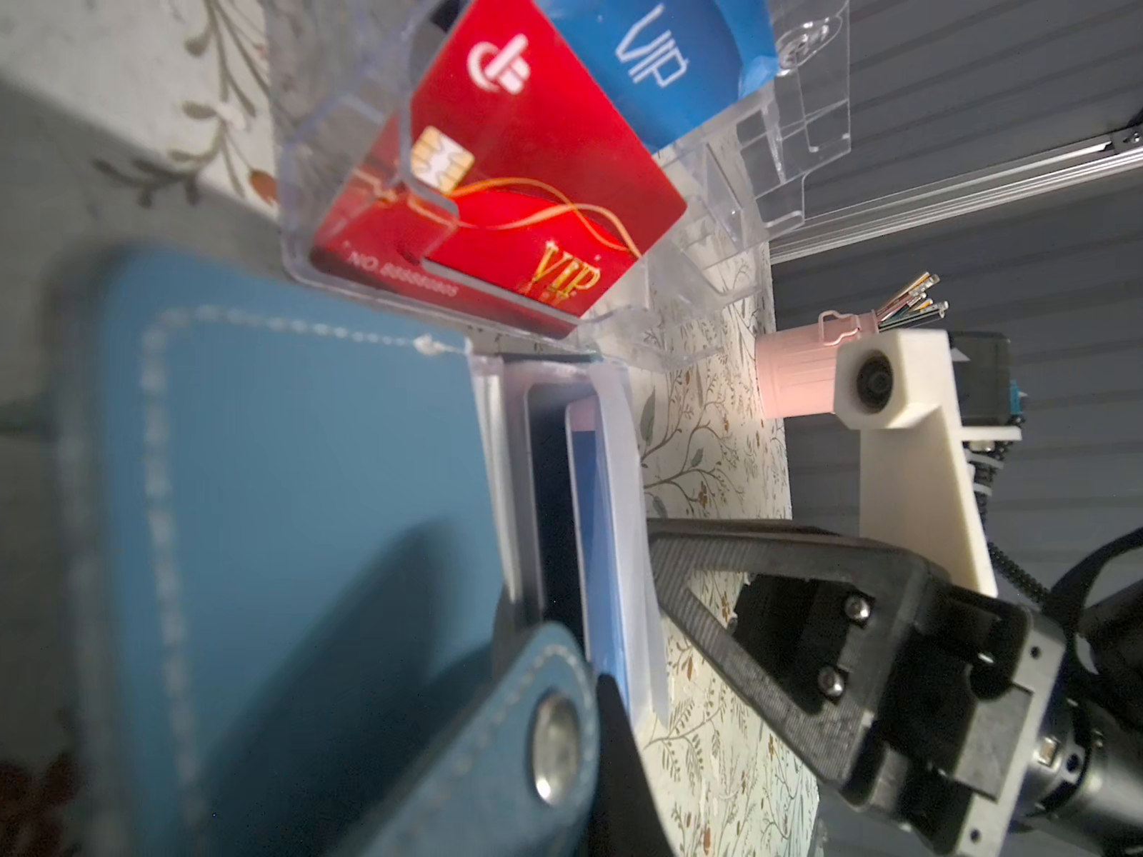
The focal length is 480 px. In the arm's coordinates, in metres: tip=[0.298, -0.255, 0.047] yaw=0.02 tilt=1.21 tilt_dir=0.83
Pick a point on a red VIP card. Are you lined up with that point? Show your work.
Red VIP card: at (538, 203)
Where the gripper would land if it went straight down: (453, 690)
Gap right in the picture ≈ -0.019 m, after correcting for the viewing angle (in raw pixels, the point is right of the landing spot)
Gap up in the picture ≈ 0.096 m
Picture right, in the arm's axes = (cos(yaw), sin(yaw)) = (cos(0.02), sin(0.02)) = (1.000, 0.020)
Picture up, in the arm's axes = (-sin(yaw), cos(yaw)) = (-0.020, 1.000)
Move = gap right * picture right + gap up * picture up = -0.019 * (1.000, 0.020) + 0.096 * (-0.020, 1.000) = (-0.021, 0.096) m
Goal = tip + move = (0.298, -0.255) + (-0.021, 0.096) = (0.277, -0.159) m
Length of the move = sqrt((-0.021)^2 + 0.096^2) = 0.098 m
Lined up (within 0.02 m)? 0.098 >= 0.02, so no
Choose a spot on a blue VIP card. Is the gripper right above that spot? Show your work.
Blue VIP card: at (676, 58)
Where the gripper would land if it went straight down: (453, 690)
Gap right in the picture ≈ -0.006 m, after correcting for the viewing angle (in raw pixels, the point is right of the landing spot)
Gap up in the picture ≈ 0.132 m
Picture right, in the arm's axes = (cos(yaw), sin(yaw)) = (cos(0.02), sin(0.02)) = (1.000, 0.020)
Picture up, in the arm's axes = (-sin(yaw), cos(yaw)) = (-0.020, 1.000)
Move = gap right * picture right + gap up * picture up = -0.006 * (1.000, 0.020) + 0.132 * (-0.020, 1.000) = (-0.009, 0.132) m
Goal = tip + move = (0.298, -0.255) + (-0.009, 0.132) = (0.289, -0.123) m
Length of the move = sqrt((-0.009)^2 + 0.132^2) = 0.132 m
Lined up (within 0.02 m)? 0.132 >= 0.02, so no
